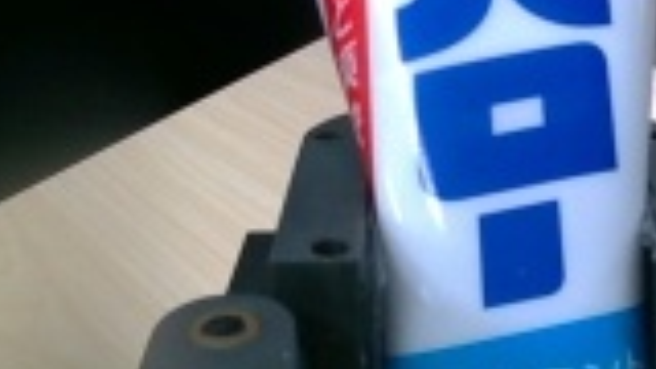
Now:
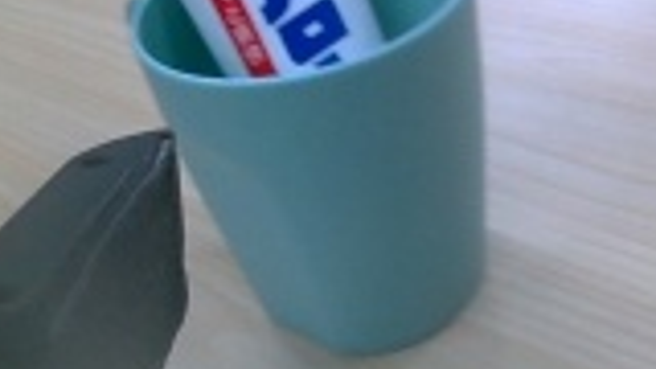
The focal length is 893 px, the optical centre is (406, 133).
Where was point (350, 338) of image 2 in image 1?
out of view
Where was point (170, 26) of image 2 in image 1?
out of view
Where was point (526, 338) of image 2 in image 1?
out of view
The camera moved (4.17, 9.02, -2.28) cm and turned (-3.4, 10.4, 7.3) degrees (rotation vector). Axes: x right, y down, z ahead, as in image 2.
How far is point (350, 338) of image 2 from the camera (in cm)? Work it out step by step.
In image 1: out of view, so can't triangulate
Depth ≈ 24.8 cm
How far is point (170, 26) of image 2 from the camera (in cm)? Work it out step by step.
In image 1: out of view, so can't triangulate
Depth ≈ 24.1 cm
